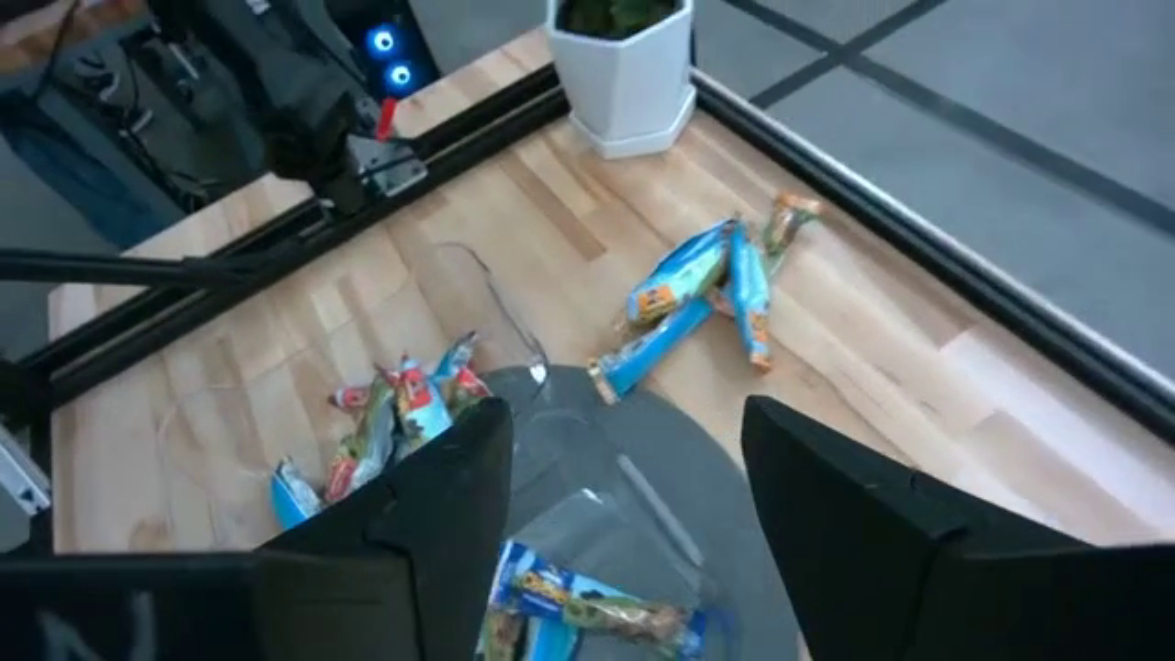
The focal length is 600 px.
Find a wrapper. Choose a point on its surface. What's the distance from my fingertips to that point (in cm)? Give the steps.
Where the fingertips would meet: pixel (642, 427), depth ≈ 10.9 cm
Wrapper: pixel (691, 267), depth ≈ 47.9 cm
Forward = object depth - fingertip depth = 47.9 - 10.9 = 37.0 cm
Right of the fingertips ≈ 7.5 cm
Down from the fingertips ≈ -6.5 cm
Total distance = sqrt(forward^2 + right^2 + down^2) = sqrt(37.0^2 + 7.5^2 + (-6.5)^2) = 38.3 cm
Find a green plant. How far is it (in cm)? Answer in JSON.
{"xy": [614, 26], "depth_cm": 52.6}
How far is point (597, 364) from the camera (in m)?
0.465
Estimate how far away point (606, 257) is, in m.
0.554
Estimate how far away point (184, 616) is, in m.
0.034
